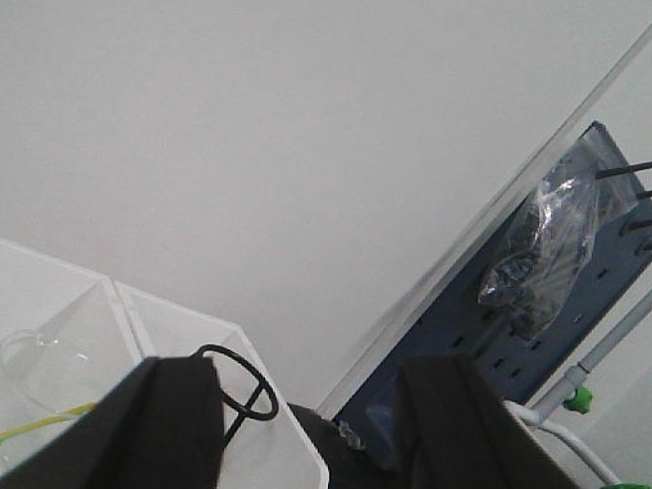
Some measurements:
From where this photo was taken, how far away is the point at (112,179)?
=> approximately 56.9 cm
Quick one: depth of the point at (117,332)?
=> approximately 45.6 cm
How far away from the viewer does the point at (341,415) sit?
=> approximately 89.3 cm
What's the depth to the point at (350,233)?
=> approximately 78.1 cm
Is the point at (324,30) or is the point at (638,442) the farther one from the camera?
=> the point at (638,442)
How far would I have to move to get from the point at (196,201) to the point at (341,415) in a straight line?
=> approximately 41.1 cm
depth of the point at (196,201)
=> approximately 63.6 cm
